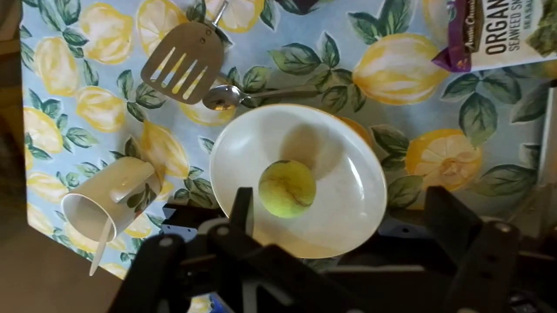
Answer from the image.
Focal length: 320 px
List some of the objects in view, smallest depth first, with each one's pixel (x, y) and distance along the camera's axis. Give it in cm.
- seaweed snack bag: [482, 34], 25.2 cm
- yellow green ball: [287, 189], 33.8 cm
- slotted spatula: [190, 49], 34.5 cm
- metal spoon: [223, 97], 35.8 cm
- white oval plate: [348, 206], 39.0 cm
- white mug: [118, 193], 39.1 cm
- white plastic utensil: [103, 239], 41.2 cm

